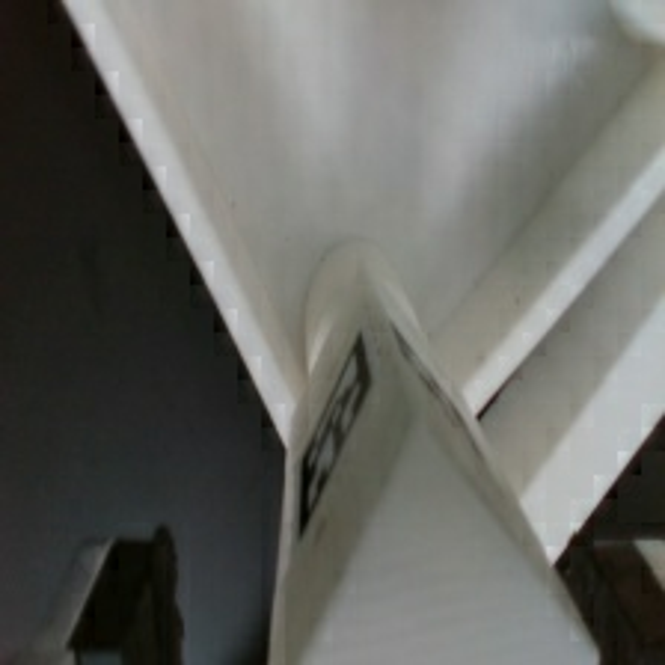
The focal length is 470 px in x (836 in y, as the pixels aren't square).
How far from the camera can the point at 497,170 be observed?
0.154 meters

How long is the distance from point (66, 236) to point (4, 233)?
0.017 m

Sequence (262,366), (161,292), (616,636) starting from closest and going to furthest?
1. (616,636)
2. (262,366)
3. (161,292)

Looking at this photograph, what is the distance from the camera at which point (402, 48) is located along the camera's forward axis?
14.2 cm

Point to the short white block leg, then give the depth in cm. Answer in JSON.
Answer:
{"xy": [402, 506], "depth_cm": 5.5}

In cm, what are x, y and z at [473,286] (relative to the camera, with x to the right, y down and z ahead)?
(4.6, -0.8, 16.0)

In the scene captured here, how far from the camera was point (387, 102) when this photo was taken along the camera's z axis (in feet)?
0.474

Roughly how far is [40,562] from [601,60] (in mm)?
208

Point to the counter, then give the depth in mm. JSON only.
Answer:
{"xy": [90, 298], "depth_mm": 145}

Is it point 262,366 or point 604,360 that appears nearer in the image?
point 262,366

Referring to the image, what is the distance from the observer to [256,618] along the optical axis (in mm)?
176

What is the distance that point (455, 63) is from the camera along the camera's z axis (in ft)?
0.477

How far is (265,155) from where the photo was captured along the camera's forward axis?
14.2 cm

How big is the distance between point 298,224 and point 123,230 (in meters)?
0.053

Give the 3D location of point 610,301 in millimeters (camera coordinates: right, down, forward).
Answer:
(92, -5, 158)

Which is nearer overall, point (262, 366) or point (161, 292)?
point (262, 366)

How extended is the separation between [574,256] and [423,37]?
57 mm

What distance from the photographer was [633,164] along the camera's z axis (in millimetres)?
138

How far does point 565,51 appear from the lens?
14.9cm
